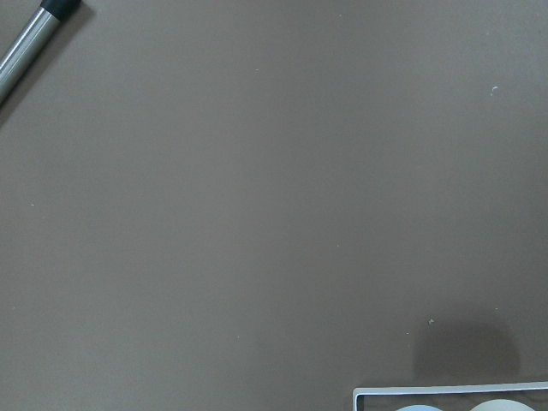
(1) Compute the norm of the vector from the surface at <533, 388> to the metal rod at <30, 42>. Answer in cm. Use a full sentence.
Solution: Between the surface at <533, 388> and the metal rod at <30, 42>, the distance is 66.2 cm.
(2) How far off is the surface at <189, 28> from whoever took this picture? Answer in cm. Use a full sentence.
Solution: As far as I can tell, the surface at <189, 28> is 44.8 cm from the camera.
(3) The surface at <273, 129> from the surface at <528, 111>, distance? Answer in cm. Use a full sentence.
Solution: The surface at <528, 111> lies at a distance from the surface at <273, 129> of about 28.0 cm.
(4) Is the metal rod at <30, 42> less than 82 cm away from where the picture was taken?
Solution: yes
(5) In this picture, how far from the camera is the surface at <539, 376>? Answer in cm. Use a full sentence.
Solution: The distance from the camera to the surface at <539, 376> is 42.6 cm.
